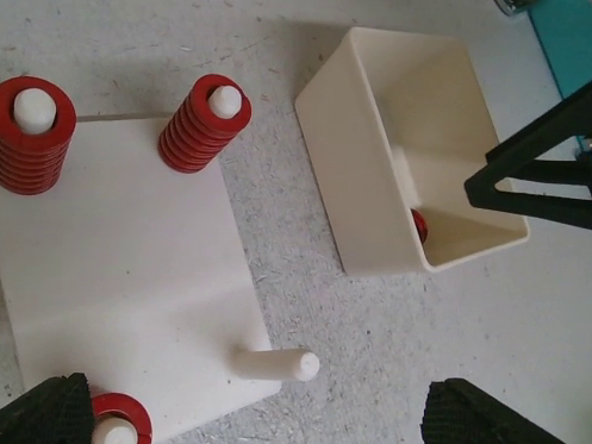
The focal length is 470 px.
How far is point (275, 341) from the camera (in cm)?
27.1
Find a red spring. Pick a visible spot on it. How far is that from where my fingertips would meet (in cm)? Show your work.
Where the fingertips would meet: pixel (263, 405), depth ≈ 9.5 cm
Red spring: pixel (195, 135), depth ≈ 22.3 cm
Forward = object depth - fingertip depth = 22.3 - 9.5 = 12.8 cm
Right of the fingertips ≈ -3.1 cm
Down from the fingertips ≈ -8.5 cm
Distance = sqrt(forward^2 + right^2 + down^2) = sqrt(12.8^2 + (-3.1)^2 + (-8.5)^2) = 15.7 cm
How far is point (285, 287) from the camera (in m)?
0.284
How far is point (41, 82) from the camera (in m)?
0.173
